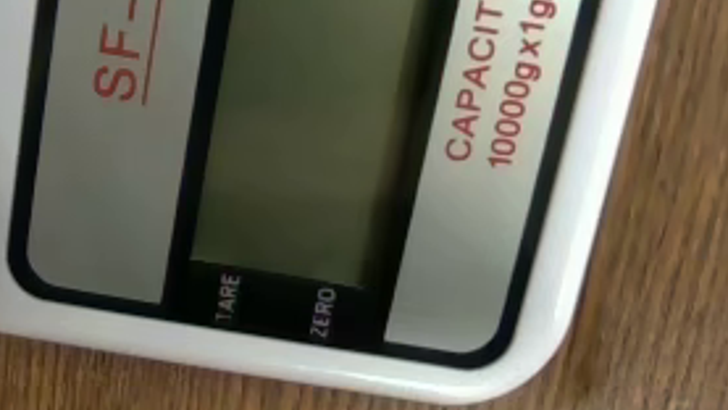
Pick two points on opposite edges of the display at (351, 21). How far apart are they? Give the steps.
Physical size: about 2.0 cm
Endpoints: (235, 2), (429, 35)
Apparent size = sqrt((429 - 235)^2 + (35 - 2)^2) = 197 px
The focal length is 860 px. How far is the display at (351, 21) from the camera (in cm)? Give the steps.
Depth = focal length * physical size / apparent size = 860 * 2.0 / 197 = 8.7 cm
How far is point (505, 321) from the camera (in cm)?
9.4
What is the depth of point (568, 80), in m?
0.088
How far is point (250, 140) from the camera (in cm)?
9.0
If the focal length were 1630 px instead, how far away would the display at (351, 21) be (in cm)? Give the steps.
Depth = focal length * physical size / apparent size = 1630 * 2.0 / 197 = 16.5 cm
